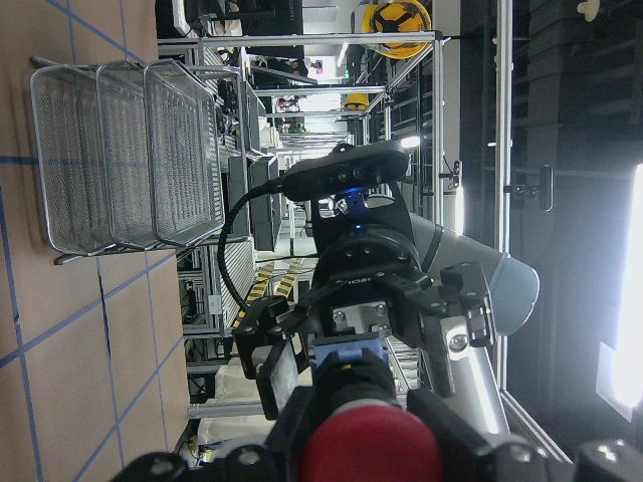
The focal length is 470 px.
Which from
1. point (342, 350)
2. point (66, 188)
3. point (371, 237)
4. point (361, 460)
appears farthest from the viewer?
point (66, 188)

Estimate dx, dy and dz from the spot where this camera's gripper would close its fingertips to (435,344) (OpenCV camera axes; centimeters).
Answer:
(3.9, -1.0, 5.5)

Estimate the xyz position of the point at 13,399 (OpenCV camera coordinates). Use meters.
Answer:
(-0.380, 0.191, 0.567)

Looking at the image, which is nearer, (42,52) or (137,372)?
(42,52)

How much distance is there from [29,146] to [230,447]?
0.657 metres

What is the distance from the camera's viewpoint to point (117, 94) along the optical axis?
688 mm

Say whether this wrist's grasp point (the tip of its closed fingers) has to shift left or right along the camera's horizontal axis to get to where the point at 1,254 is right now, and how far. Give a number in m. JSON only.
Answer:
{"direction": "left", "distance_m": 0.401}

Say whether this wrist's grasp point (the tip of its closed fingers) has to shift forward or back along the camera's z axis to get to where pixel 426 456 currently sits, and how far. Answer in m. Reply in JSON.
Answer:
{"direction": "back", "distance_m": 0.050}

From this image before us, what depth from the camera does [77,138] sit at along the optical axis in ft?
2.366

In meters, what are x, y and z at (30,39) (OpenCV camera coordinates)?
(-0.402, -0.279, 0.635)

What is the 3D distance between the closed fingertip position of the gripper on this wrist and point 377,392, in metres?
0.019

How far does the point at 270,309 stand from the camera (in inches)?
10.42

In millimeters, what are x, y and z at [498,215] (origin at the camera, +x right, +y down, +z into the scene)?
(524, -83, 1400)

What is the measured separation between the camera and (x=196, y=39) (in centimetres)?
175.3

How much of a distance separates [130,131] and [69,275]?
24.4 centimetres

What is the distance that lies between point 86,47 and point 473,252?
750mm

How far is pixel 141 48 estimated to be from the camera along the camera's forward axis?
3.522ft

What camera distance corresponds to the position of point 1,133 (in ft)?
1.861

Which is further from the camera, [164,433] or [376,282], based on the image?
[164,433]

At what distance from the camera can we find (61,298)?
691 mm

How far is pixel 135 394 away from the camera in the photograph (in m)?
0.951

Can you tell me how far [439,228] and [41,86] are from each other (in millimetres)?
567

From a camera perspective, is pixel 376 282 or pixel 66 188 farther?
pixel 66 188

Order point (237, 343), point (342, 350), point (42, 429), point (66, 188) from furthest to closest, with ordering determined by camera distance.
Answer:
point (66, 188), point (42, 429), point (237, 343), point (342, 350)

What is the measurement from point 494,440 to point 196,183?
2.760ft

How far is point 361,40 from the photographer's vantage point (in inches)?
72.93

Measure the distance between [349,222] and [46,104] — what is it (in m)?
0.545
